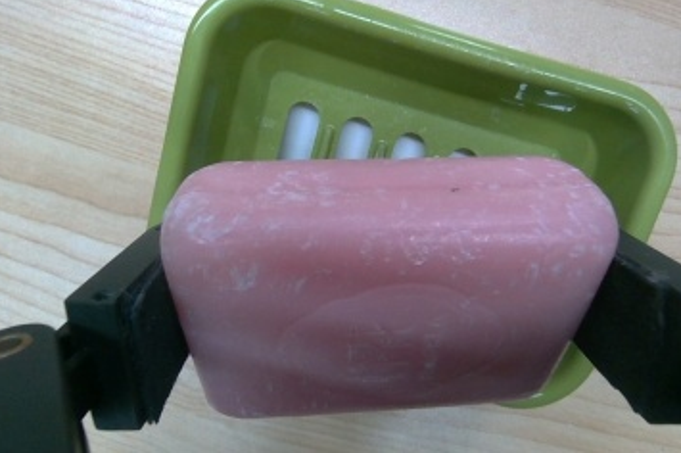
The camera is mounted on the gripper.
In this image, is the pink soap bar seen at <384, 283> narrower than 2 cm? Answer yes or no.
no
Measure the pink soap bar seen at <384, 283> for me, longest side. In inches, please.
2.8 in
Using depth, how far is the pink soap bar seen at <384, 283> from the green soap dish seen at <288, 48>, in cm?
8.5 cm
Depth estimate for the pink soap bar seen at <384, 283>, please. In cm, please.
6.3 cm
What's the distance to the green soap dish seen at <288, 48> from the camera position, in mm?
119 mm
